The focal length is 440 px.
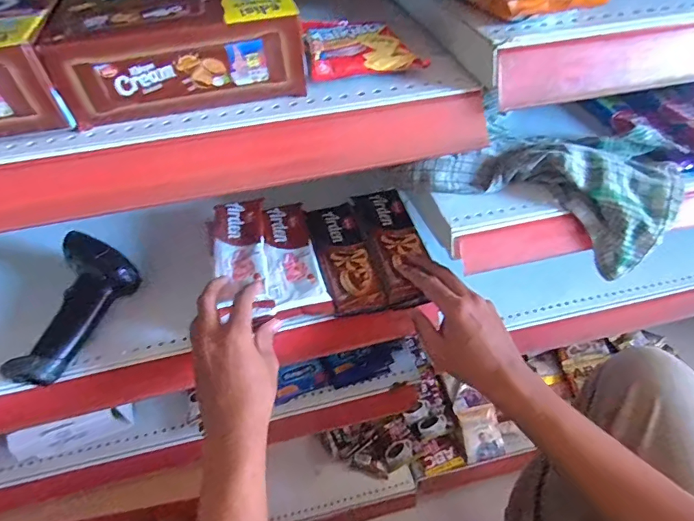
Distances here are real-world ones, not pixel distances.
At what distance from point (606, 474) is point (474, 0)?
383 millimetres

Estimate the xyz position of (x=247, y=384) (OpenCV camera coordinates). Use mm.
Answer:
(-85, 106, 375)

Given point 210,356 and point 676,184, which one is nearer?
point 210,356

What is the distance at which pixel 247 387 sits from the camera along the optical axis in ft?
1.225

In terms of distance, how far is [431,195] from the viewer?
0.470 metres

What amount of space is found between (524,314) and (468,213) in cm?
24.1

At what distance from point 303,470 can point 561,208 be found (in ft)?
2.241

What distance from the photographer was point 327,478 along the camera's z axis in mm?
854

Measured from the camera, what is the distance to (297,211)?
0.571 meters

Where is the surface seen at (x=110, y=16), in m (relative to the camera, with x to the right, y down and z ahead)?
(-0.153, -0.159, 0.285)

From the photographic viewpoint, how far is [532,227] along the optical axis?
44.9cm

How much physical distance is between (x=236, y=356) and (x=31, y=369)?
0.707 feet

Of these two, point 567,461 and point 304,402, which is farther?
point 304,402

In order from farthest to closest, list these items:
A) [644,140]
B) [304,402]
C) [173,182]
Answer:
[304,402], [644,140], [173,182]

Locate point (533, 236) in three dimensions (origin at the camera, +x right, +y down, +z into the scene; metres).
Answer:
(0.190, -0.024, 0.449)

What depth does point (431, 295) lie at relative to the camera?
438 millimetres

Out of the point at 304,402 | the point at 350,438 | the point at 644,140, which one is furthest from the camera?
the point at 350,438

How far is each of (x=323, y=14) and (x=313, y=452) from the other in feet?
2.498

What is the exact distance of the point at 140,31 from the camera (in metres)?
0.276

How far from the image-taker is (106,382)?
0.462 metres

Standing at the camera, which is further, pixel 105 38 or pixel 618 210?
pixel 618 210

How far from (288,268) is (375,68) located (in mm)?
242

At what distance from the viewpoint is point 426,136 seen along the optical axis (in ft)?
1.043
